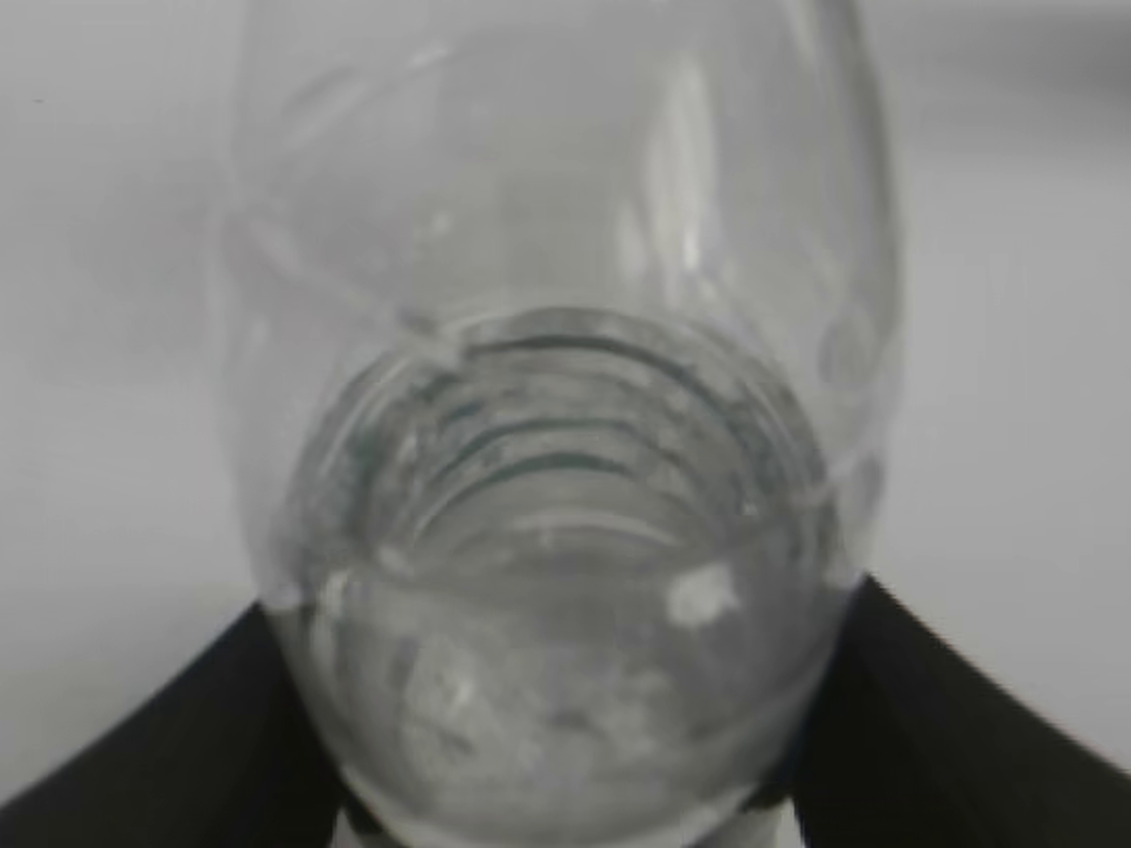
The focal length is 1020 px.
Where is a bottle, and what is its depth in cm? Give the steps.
Location: (558, 296)
Edge pixels: (221, 349), (897, 349)
Size in pixels = 897 - 221 = 676 px
Real size ≈ 15.6 cm
Distance from the camera = focal length × real size / size in pixels = 1020 × 15.6 / 676 = 23.5 cm
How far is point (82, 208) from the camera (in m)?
0.276
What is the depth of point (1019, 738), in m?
0.078
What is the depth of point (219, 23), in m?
0.358
